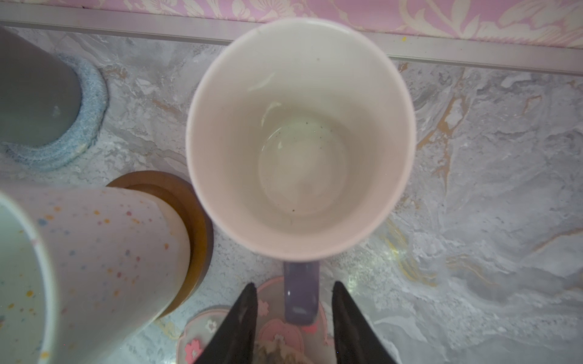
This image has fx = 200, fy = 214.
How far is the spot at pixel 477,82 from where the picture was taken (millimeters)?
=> ~168 mm.
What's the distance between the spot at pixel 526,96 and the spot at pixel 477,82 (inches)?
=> ~1.5 in.
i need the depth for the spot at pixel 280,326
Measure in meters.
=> ~0.156 m.
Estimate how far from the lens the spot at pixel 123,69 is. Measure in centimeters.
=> ~19.1 cm.
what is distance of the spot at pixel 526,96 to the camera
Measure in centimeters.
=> ~16.3 cm.
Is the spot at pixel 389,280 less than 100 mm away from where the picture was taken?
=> No.
